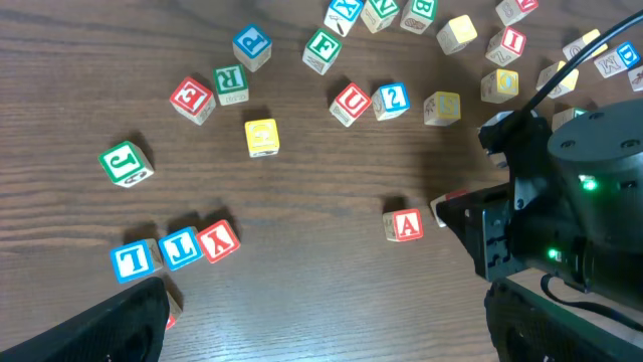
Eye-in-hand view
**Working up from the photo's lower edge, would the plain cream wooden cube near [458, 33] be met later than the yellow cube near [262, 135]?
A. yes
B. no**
A

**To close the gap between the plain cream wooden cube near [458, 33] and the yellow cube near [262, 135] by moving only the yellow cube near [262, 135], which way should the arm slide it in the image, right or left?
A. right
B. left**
A

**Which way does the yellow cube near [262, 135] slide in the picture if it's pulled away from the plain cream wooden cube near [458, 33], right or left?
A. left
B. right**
A

